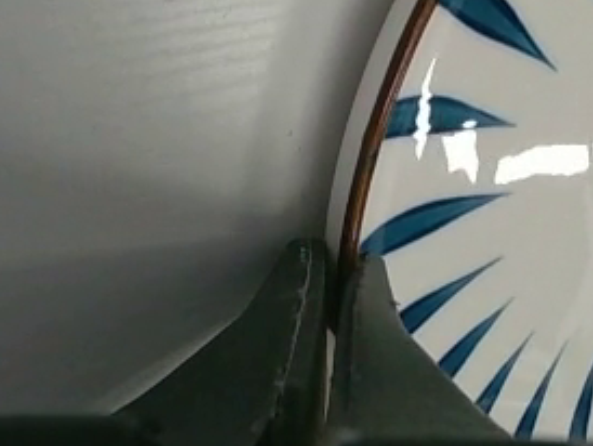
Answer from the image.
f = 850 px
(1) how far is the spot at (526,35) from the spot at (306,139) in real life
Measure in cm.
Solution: 4.8 centimetres
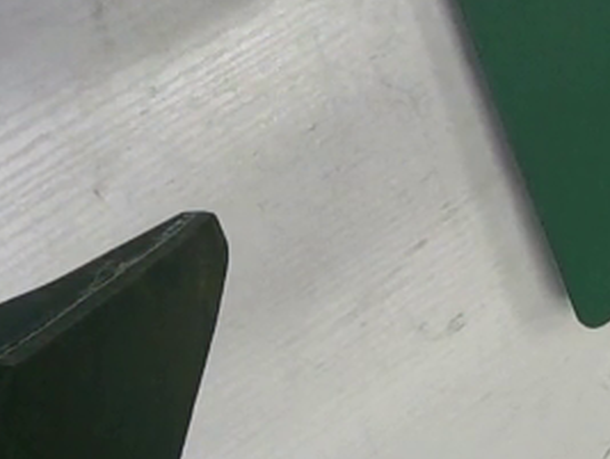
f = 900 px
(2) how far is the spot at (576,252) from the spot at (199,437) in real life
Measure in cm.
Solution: 12.8 centimetres
